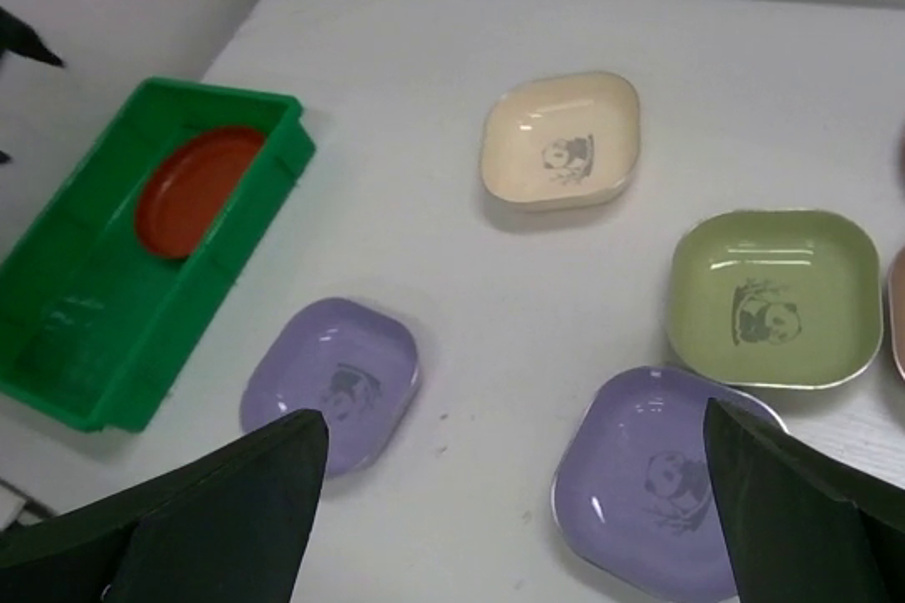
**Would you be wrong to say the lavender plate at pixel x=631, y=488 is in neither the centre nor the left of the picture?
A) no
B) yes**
A

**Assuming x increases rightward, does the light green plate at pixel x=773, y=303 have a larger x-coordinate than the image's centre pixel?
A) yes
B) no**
A

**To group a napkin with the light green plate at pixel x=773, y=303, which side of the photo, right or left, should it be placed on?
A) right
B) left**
A

